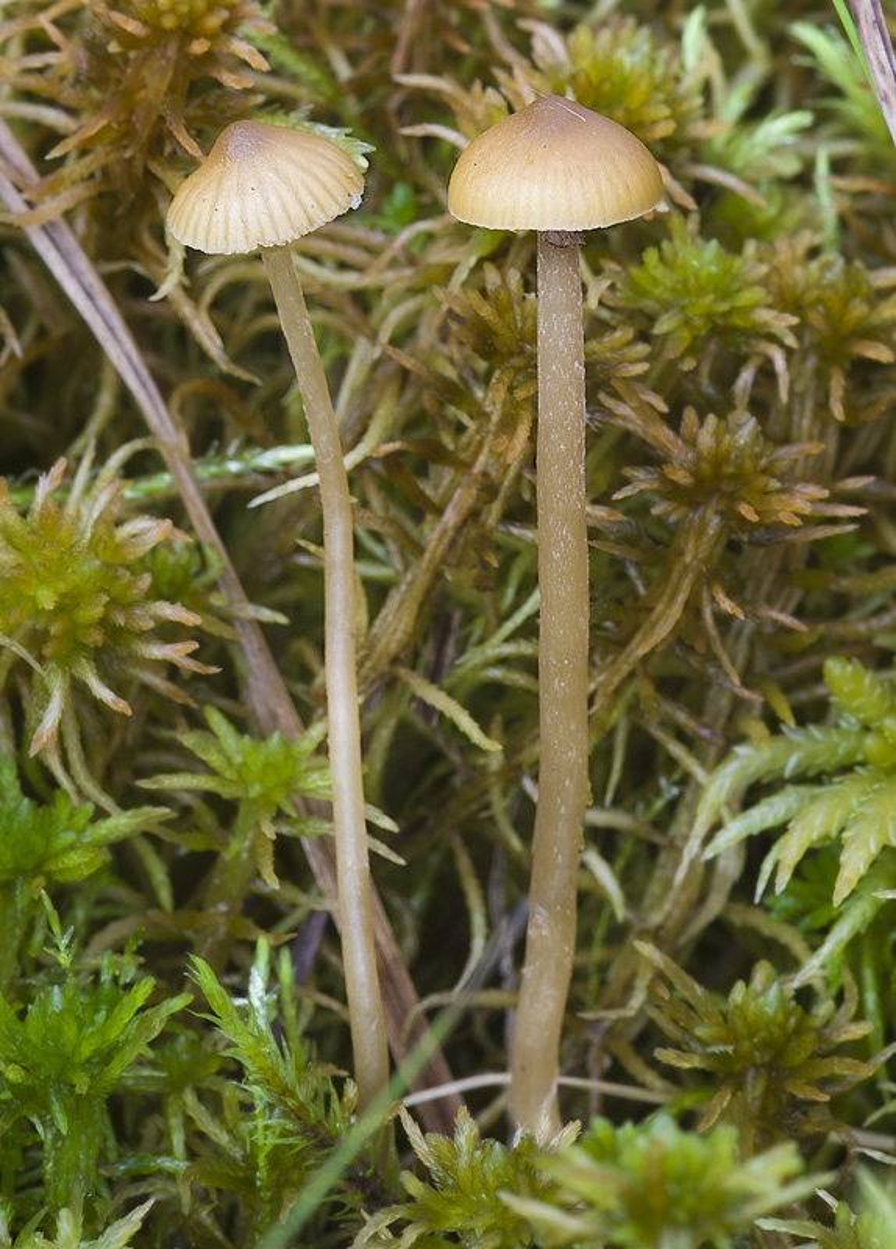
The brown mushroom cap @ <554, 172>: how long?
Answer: 15 mm
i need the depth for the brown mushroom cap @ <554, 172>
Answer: 118 mm
